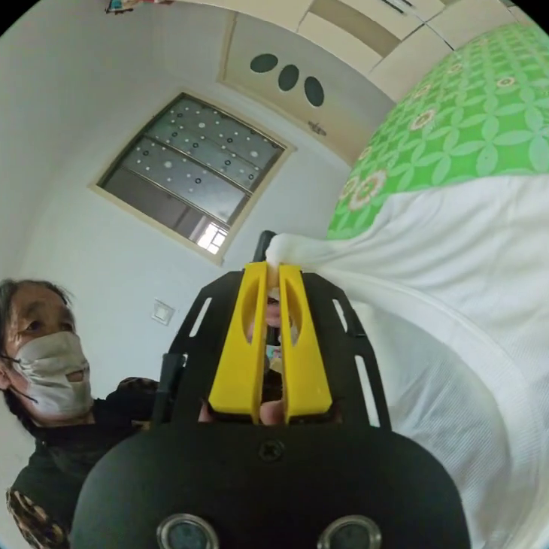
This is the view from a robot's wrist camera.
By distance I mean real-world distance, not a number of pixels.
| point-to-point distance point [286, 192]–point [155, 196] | 3.7 feet. |
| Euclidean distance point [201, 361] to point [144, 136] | 7.6 feet. |
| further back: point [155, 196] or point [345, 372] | Point [155, 196]. |
